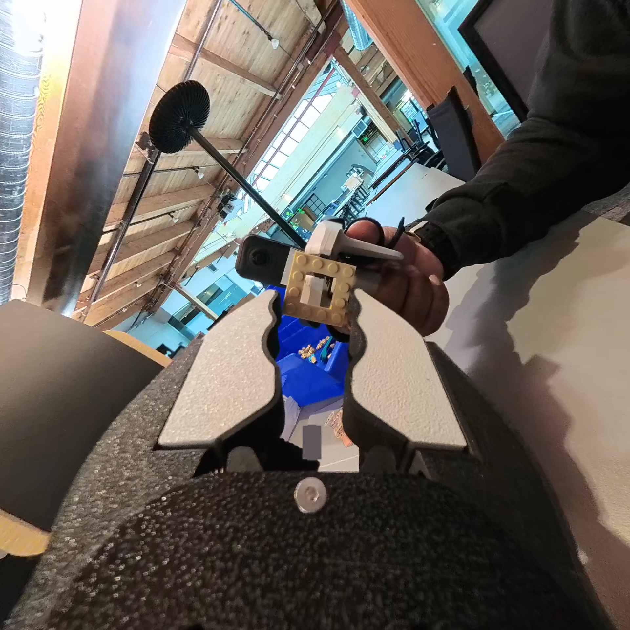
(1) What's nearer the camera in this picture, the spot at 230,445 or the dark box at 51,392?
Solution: The spot at 230,445 is the nearer one.
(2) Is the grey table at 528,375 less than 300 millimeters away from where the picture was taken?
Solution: yes
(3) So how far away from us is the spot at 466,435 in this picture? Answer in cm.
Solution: Roughly 6 centimeters.
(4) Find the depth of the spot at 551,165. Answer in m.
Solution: Estimated at 0.26 meters.
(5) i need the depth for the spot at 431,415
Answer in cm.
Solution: Around 7 centimeters.
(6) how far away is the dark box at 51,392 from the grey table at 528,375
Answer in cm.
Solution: I get 70 centimeters.
